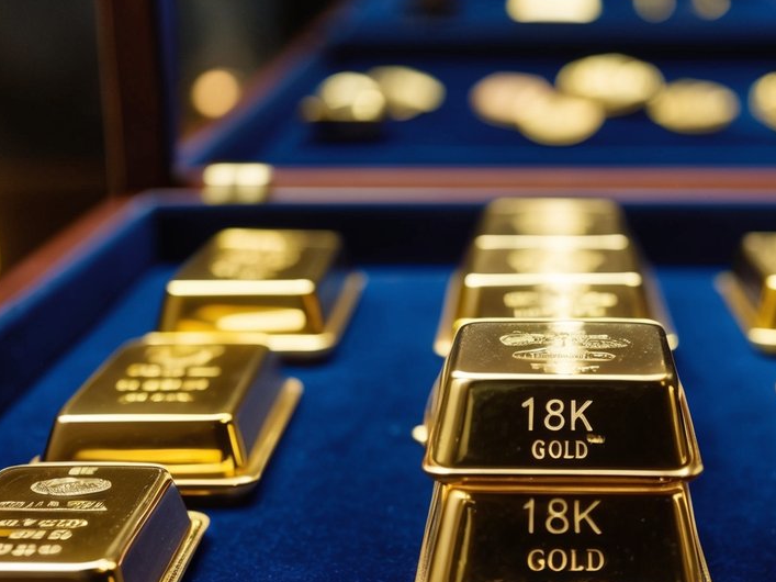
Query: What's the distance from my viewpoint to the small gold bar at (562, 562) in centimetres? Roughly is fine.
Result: about 25 cm
